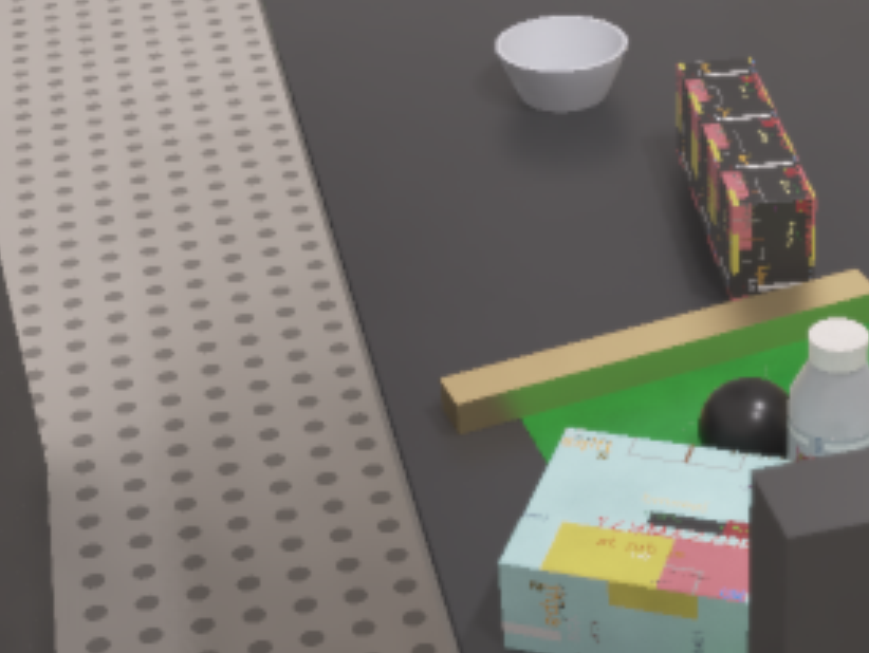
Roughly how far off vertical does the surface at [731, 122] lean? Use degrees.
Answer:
90
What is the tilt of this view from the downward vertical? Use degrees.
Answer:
57
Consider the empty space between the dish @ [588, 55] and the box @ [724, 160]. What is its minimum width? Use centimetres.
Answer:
8.7
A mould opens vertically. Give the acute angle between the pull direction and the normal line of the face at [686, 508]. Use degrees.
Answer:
0
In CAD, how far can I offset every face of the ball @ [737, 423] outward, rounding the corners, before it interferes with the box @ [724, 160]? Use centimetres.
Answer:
14.3
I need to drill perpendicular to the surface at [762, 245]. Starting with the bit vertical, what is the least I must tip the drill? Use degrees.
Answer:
90
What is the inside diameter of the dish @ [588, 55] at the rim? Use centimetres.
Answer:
9.1
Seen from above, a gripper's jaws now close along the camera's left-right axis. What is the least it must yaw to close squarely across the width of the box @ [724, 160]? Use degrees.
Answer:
1
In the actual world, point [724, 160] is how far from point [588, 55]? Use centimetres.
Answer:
30.1
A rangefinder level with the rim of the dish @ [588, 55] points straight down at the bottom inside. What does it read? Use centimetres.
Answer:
3.9
